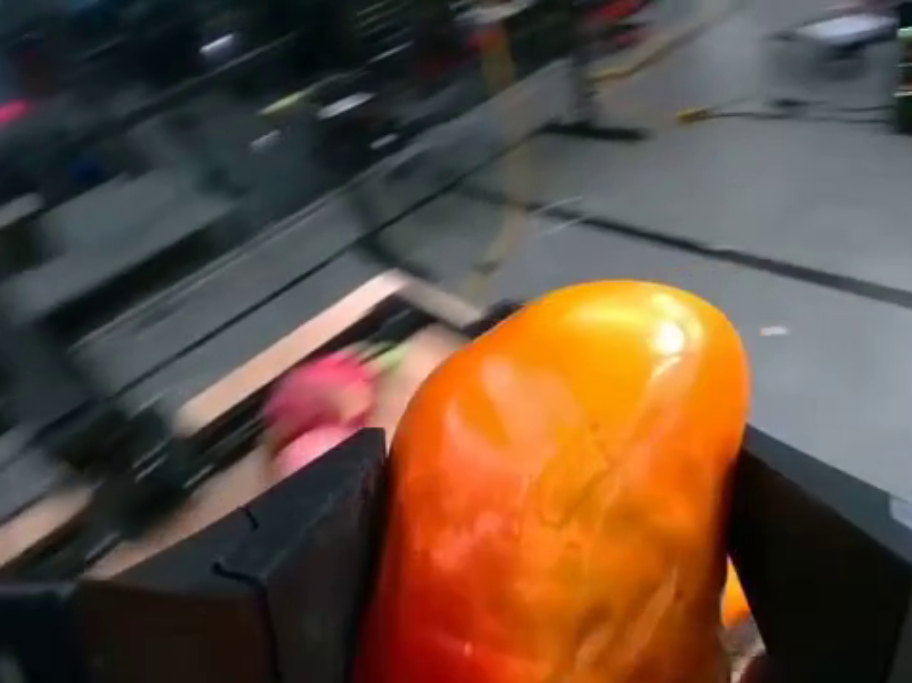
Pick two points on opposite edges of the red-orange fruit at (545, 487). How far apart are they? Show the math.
True size ≈ 4.9 cm
Edge pixels: (392, 472), (726, 506)
Size in pixels = sqrt((726 - 392)^2 + (506 - 472)^2) = 336 px
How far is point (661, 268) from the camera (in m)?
2.238
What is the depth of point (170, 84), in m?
3.148
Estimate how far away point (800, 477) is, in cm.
8.0
